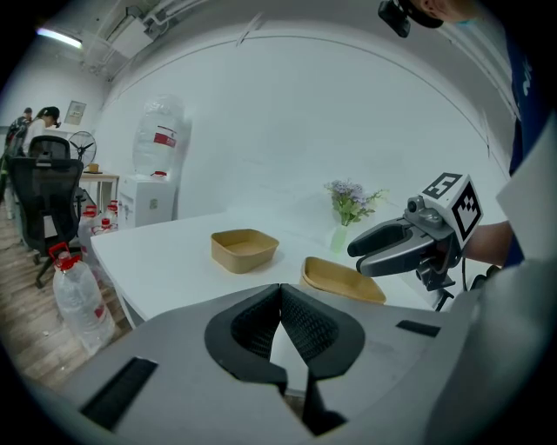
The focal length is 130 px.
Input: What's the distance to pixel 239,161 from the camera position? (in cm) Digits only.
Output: 66.8
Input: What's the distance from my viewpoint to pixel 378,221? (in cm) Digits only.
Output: 59.8
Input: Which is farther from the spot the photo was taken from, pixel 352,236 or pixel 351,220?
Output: pixel 352,236
